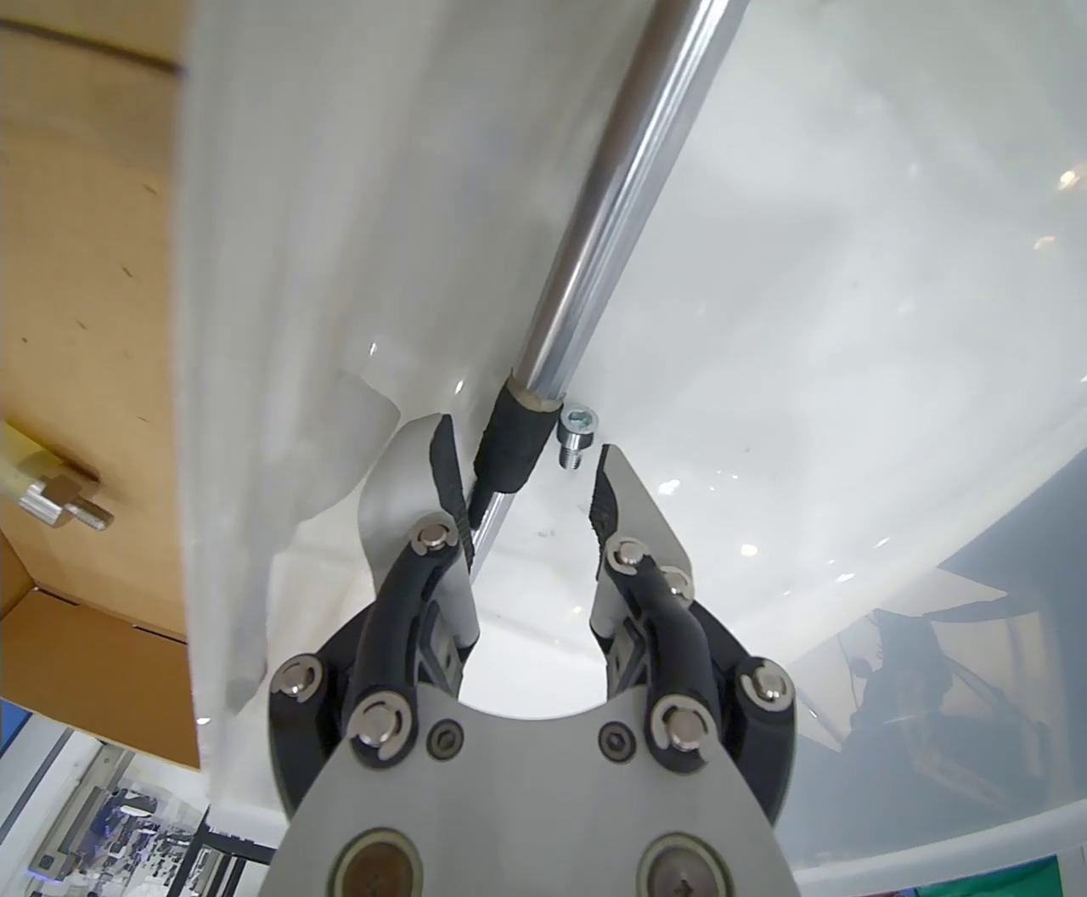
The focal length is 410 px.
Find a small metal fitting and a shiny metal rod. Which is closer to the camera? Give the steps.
Small metal fitting: pixel (575, 431), depth ≈ 12.3 cm
Shiny metal rod: pixel (684, 42), depth ≈ 6.9 cm
Depths: 6.9 < 12.3
Closer to the camera: shiny metal rod
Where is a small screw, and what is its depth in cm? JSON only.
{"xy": [447, 736], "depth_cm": 6.1}
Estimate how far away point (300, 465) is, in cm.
15.7
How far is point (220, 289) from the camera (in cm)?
11.6
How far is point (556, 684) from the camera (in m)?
0.244
